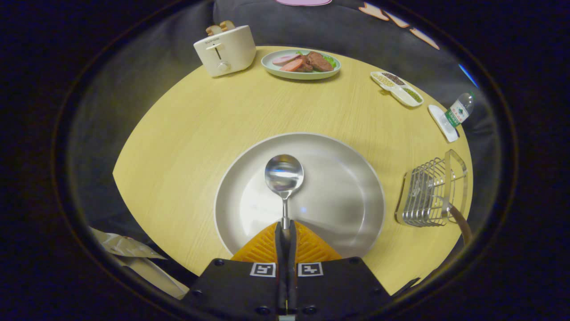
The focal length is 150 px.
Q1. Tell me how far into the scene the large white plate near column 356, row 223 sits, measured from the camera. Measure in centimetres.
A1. 16.2

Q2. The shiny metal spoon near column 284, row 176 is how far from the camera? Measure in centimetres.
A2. 16.9

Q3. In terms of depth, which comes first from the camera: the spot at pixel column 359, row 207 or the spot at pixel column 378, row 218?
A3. spot at pixel column 378, row 218

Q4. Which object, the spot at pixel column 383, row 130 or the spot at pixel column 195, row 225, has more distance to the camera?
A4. spot at pixel column 383, row 130

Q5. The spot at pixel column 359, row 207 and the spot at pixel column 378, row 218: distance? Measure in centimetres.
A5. 3.3

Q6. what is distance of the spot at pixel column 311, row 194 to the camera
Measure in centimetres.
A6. 18.2

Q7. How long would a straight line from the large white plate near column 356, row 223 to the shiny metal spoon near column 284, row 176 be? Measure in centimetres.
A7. 11.8

